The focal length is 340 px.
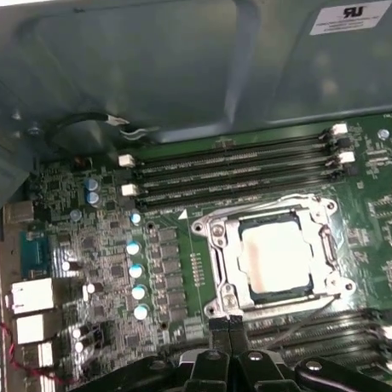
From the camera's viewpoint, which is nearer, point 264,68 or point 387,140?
point 264,68

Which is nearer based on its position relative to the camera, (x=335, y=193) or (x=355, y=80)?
(x=355, y=80)

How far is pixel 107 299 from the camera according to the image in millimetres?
223

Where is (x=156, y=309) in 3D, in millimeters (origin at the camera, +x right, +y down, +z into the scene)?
(-26, 75, 221)

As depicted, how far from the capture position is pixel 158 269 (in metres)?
0.226

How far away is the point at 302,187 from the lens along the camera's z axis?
0.774 feet

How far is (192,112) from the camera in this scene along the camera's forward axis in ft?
0.687

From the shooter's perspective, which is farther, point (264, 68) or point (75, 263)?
point (75, 263)

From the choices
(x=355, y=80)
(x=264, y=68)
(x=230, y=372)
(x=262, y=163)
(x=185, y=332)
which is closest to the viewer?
(x=230, y=372)

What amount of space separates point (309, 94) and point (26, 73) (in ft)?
0.509

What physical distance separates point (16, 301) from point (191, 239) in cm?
11.0

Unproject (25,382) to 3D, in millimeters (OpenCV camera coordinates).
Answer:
(-100, 109, 198)

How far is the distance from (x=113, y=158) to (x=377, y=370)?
222mm

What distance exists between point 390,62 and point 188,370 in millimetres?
184

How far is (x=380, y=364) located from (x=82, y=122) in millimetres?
233

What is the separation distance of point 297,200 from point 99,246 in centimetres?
14.0

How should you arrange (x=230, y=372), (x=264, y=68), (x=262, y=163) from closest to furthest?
(x=230, y=372), (x=264, y=68), (x=262, y=163)

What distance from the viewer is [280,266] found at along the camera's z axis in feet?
0.718

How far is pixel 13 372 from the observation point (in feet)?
0.617

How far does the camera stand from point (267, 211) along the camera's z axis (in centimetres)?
22.9

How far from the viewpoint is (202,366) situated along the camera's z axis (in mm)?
103

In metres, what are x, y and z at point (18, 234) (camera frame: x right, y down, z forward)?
(-0.113, 0.025, 0.218)

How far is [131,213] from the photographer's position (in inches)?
9.03
